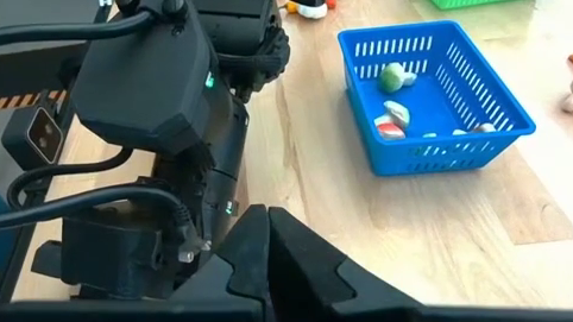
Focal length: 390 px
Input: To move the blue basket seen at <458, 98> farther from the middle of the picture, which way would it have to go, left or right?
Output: Right
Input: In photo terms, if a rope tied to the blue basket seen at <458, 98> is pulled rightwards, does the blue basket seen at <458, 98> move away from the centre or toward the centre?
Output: Away from the centre
